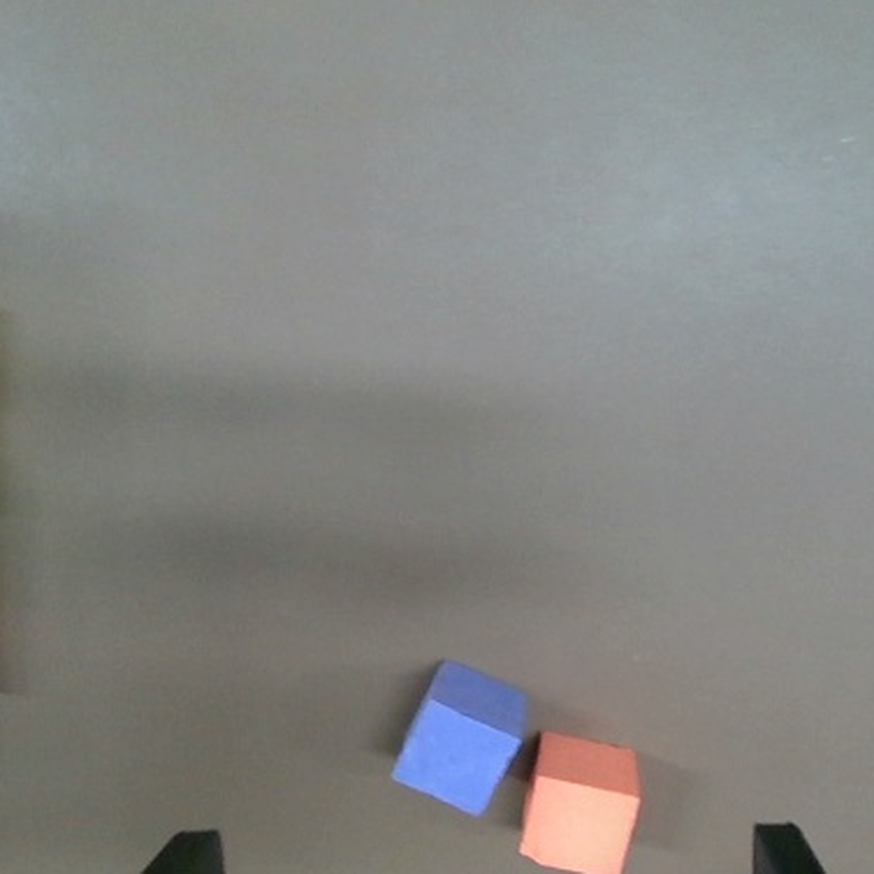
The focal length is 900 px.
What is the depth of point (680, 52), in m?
0.485
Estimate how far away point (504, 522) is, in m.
0.551
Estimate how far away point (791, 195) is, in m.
0.502
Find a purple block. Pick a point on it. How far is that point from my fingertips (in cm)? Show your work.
Where the fingertips would meet: pixel (490, 838), depth ≈ 16.4 cm
Purple block: pixel (464, 738), depth ≈ 52.6 cm
Ahead = object depth - fingertip depth = 52.6 - 16.4 = 36.2 cm
Right of the fingertips ≈ -3.9 cm
Down from the fingertips ≈ 7.3 cm
Total distance = √(ahead² + right² + down²) = √(36.2² + (-3.9)² + 7.3²) = 37.1 cm
